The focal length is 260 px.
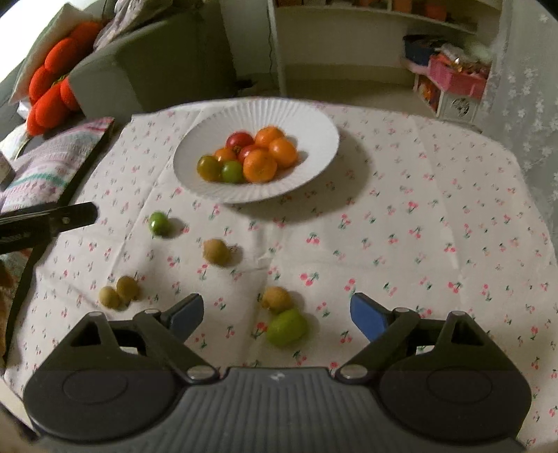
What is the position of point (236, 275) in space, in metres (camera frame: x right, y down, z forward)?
(-0.040, 0.038, 0.254)

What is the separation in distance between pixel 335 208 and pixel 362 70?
1.230 m

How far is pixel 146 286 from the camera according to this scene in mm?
258

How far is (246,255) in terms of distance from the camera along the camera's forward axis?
0.869 ft

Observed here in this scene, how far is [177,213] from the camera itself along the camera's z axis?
31.1 centimetres

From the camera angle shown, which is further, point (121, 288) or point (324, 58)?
point (324, 58)

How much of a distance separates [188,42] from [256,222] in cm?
68.1

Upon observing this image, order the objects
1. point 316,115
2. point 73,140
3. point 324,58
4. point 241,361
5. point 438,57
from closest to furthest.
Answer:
point 241,361 < point 316,115 < point 73,140 < point 438,57 < point 324,58

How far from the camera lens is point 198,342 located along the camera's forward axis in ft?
0.717

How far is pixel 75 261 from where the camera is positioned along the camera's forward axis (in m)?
0.291

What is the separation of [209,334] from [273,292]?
2.84 inches

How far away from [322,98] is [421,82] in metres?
0.544

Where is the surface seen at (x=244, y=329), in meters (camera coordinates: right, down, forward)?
(-0.030, 0.084, 0.222)

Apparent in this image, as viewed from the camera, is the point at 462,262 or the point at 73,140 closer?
the point at 462,262

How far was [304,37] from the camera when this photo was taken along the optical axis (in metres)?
0.984

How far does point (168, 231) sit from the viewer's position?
0.974 ft

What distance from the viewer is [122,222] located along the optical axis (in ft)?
1.042

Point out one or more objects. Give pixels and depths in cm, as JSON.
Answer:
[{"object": "olive-brown tomato", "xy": [208, 168], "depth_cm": 28.0}, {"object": "white plate", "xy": [324, 153], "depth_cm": 28.2}, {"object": "cherry-print cloth", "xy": [419, 227], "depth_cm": 25.7}, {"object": "red tomato", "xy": [239, 140], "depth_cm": 31.5}, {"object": "larger green fruit", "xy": [287, 327], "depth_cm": 20.1}]
